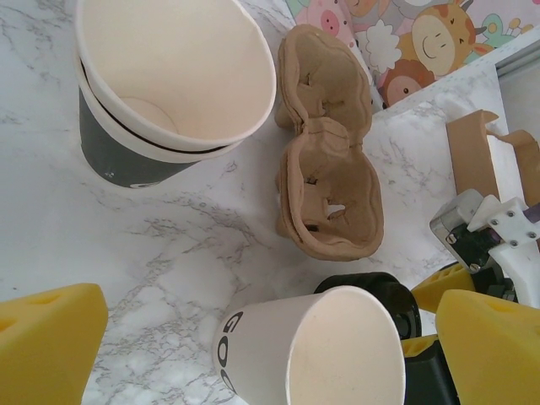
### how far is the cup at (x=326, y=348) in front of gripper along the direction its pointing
8.8 centimetres.

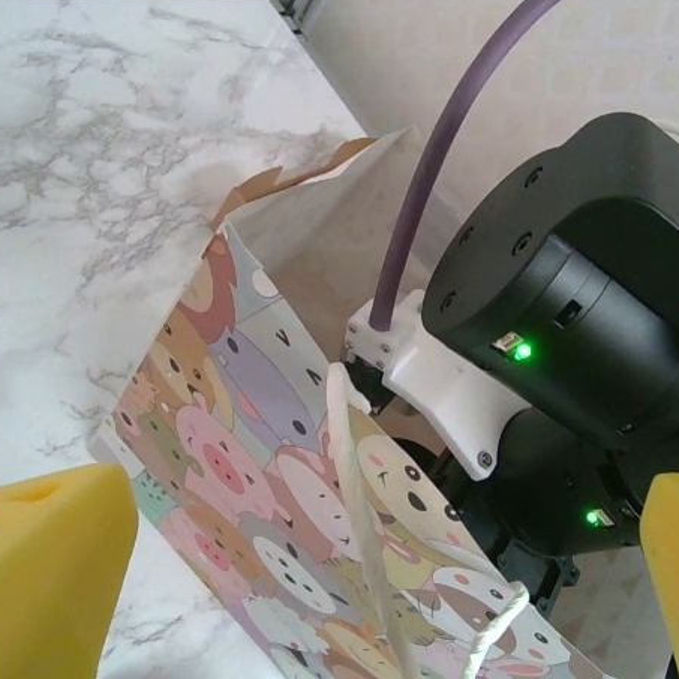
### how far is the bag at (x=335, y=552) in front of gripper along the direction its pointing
9.3 centimetres.

